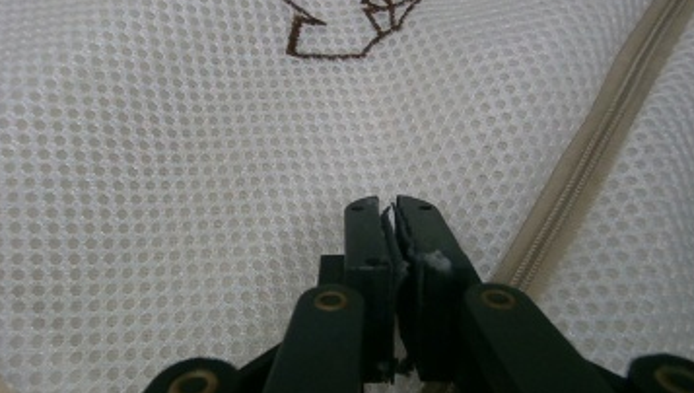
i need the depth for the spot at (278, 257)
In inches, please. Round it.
It's about 4 inches away.

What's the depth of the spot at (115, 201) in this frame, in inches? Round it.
It's roughly 4 inches from the lens.

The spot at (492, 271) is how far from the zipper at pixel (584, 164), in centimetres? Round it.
Best guess: 4 centimetres.

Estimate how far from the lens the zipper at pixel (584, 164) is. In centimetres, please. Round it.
10 centimetres from the camera.

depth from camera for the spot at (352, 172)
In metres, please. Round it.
0.12 metres, roughly.

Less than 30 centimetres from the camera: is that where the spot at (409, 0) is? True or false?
True.

